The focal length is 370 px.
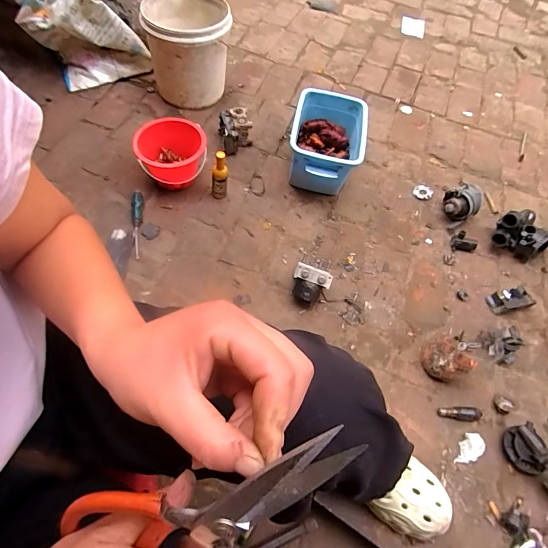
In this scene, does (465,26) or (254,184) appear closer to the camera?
(254,184)

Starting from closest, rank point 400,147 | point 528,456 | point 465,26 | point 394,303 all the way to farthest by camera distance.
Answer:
point 528,456 < point 394,303 < point 400,147 < point 465,26

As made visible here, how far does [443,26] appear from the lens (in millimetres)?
1659

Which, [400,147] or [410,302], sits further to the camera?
[400,147]

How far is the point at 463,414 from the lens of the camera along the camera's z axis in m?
0.82

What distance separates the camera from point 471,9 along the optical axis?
1.70 meters

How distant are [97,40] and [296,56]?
29.03 inches

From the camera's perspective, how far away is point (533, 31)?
164.8cm

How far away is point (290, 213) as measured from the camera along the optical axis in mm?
1051

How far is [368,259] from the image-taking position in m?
1.00

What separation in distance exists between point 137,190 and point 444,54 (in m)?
1.38

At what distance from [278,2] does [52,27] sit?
1025mm

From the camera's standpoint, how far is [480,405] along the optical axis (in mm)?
841

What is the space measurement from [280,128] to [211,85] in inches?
10.16

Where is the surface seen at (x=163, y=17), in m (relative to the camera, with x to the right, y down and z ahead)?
(-0.340, -0.793, 1.094)

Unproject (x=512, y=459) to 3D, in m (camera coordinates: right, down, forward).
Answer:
(0.458, 0.355, 0.770)

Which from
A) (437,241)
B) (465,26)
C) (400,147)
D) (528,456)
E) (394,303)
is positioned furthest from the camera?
(465,26)

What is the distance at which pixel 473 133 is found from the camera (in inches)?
49.67

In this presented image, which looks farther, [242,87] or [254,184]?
[242,87]

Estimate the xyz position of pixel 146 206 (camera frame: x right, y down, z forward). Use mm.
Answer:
(-351, -185, 998)

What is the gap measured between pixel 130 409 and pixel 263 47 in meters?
1.58

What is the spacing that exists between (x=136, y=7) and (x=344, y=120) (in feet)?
2.56

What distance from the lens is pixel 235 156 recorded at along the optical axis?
1.12m
